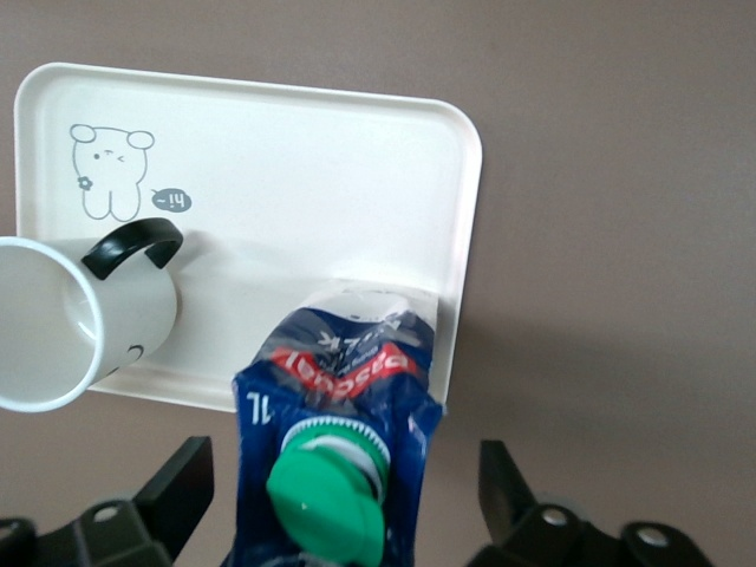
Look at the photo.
Would the lens need a longer focus distance for the green cap at (326, 507) than for the cup?
no

Which way does the green cap at (326, 507) slide in the picture if it's pulled toward the cup, left or right?
left

From the camera's angle, does the green cap at (326, 507) head right if it's pushed at the cup?
no

